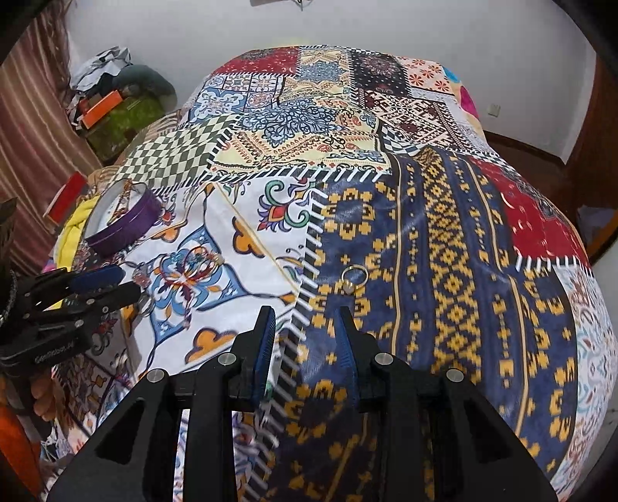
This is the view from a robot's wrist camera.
**Question:** I'd like to know which is nearer the camera: the surface at (429, 269) or the surface at (300, 450).
[A] the surface at (429, 269) [B] the surface at (300, 450)
**Answer:** B

**Question:** How far off is the surface at (279, 178) from whoever took this picture?
[A] 79 cm [B] 49 cm [C] 19 cm [D] 30 cm
**Answer:** C

**Question:** How much more remote from the camera is the surface at (297, 120) than the surface at (218, 350)?
[A] 11 cm [B] 1 cm [C] 5 cm [D] 2 cm
**Answer:** A

**Question:** what depth is the surface at (222, 171) at
[A] 21 cm [B] 12 cm [C] 38 cm
**Answer:** A

**Question:** Give me the direct distance from the surface at (222, 171) to the surface at (429, 269).
[A] 19 cm [B] 12 cm
**Answer:** A

**Question:** What distance is there between the surface at (126, 383) and the surface at (218, 350)?
[A] 9 cm [B] 4 cm [C] 2 cm [D] 6 cm
**Answer:** A

**Question:** I'd like the distance from the camera to the surface at (126, 383).
[A] 13 cm [B] 3 cm [C] 1 cm [D] 6 cm
**Answer:** A

**Question:** What's the spatial distance between the surface at (300, 450) and the surface at (297, 120)?
[A] 15 cm [B] 30 cm [C] 61 cm [D] 8 cm
**Answer:** B

